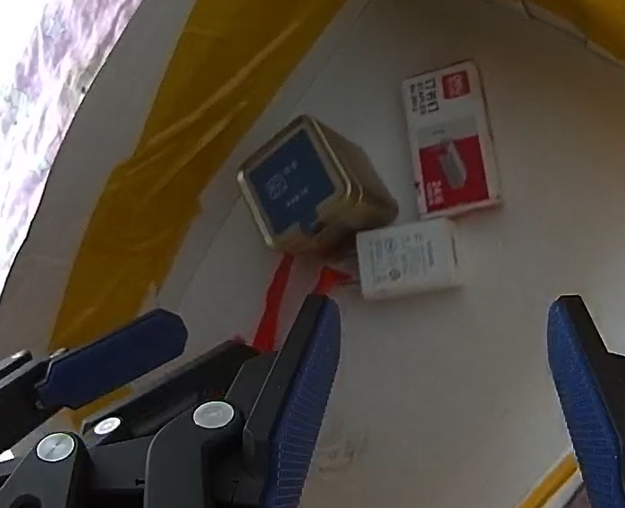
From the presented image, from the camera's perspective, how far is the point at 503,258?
9.21 inches

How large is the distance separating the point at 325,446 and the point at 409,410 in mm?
51

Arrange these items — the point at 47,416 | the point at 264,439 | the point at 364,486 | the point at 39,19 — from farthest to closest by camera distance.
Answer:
the point at 39,19 → the point at 364,486 → the point at 47,416 → the point at 264,439

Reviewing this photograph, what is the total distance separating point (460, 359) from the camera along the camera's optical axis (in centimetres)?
24.0

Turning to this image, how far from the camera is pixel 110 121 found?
22.9 centimetres

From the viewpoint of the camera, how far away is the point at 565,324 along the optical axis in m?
0.10

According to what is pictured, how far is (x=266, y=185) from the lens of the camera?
0.24m

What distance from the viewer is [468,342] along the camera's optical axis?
239 millimetres

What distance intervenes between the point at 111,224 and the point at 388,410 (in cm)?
16.1

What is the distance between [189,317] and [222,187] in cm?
7.9

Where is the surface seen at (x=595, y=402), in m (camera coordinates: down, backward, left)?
(0.026, -0.081, -0.045)

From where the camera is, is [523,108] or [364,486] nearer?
[523,108]

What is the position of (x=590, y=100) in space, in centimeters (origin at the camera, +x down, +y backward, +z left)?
(-6.8, -21.8, -12.4)

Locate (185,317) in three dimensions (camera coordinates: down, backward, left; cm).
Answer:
(3.9, -32.1, 7.6)

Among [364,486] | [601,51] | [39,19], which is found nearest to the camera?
[601,51]

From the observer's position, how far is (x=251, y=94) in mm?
276

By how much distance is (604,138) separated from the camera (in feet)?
0.70

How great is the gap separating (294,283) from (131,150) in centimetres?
10.3

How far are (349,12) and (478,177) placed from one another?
0.12 metres

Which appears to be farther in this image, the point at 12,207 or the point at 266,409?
the point at 12,207

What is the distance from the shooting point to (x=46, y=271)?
25.0cm

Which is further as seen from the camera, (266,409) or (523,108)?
(523,108)

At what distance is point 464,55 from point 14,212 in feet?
1.40
